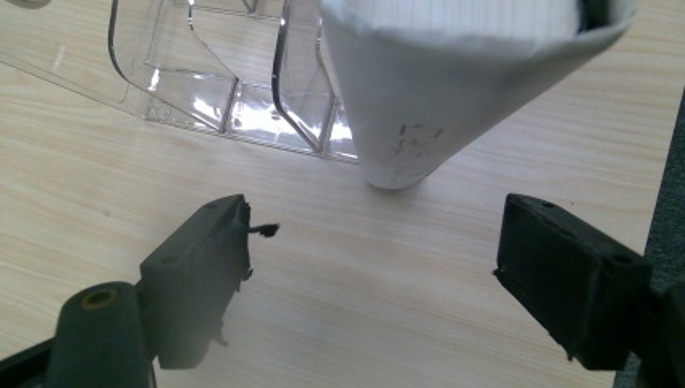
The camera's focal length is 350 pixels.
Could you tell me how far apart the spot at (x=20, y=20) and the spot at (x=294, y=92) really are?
The 3D distance between the spot at (x=20, y=20) and the spot at (x=294, y=92) comes to 31.6 cm.
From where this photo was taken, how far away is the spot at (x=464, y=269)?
The camera is separated from the spot at (x=464, y=269) by 24.8 cm.
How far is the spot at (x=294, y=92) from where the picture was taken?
The distance between the lens and the spot at (x=294, y=92) is 17.4 cm.
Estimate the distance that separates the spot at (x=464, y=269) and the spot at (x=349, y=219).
The estimated distance from the spot at (x=349, y=219) to the spot at (x=464, y=269) is 8.9 cm.
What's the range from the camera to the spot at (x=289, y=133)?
From the lens, the spot at (x=289, y=133) is about 27.1 cm away.
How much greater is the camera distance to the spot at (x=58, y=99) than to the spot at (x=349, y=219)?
Along the viewing axis, the spot at (x=58, y=99) lies beyond the spot at (x=349, y=219) by 4.2 cm.
